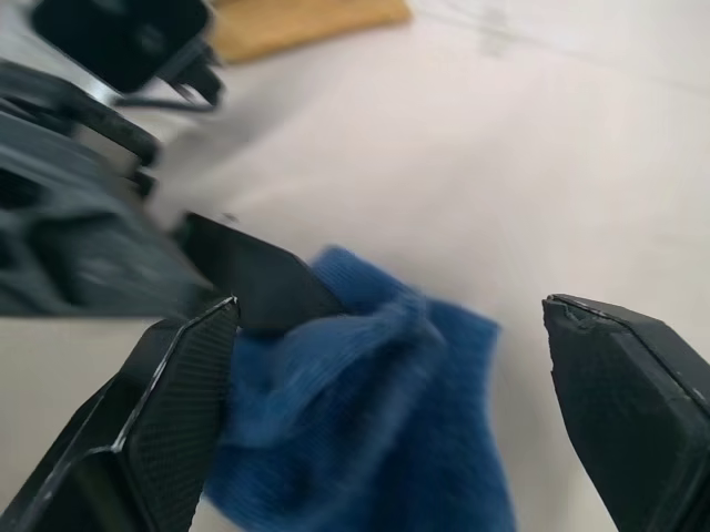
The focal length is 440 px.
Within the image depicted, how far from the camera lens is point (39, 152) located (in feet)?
0.246

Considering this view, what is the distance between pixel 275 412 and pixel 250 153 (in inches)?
5.78

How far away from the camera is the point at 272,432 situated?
8.8 cm

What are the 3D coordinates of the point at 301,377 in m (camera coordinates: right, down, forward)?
(-0.010, 0.023, 0.091)

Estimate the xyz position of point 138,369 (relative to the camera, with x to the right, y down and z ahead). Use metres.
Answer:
(-0.032, 0.016, 0.066)

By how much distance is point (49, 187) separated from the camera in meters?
0.074

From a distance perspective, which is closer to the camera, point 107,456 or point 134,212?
point 107,456

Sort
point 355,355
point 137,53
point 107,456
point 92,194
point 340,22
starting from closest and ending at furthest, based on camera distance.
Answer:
1. point 107,456
2. point 92,194
3. point 355,355
4. point 137,53
5. point 340,22

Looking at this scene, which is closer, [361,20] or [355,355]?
[355,355]

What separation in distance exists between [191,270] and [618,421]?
0.259ft

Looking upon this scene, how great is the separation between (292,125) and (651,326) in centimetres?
18.2

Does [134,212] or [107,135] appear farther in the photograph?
[107,135]

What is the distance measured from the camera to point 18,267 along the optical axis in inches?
2.96

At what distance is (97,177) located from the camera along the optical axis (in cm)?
7.7

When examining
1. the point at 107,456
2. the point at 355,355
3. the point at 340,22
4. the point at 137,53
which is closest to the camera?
the point at 107,456

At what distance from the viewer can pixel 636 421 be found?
6.5 cm

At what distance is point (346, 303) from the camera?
0.137 meters

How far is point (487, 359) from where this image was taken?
0.434 ft

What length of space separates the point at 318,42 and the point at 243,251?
0.170 meters

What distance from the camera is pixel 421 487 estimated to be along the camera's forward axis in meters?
0.103

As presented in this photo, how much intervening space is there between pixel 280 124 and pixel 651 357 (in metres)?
0.190

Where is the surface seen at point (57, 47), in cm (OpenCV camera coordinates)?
(-8.4, -6.3, 12.3)
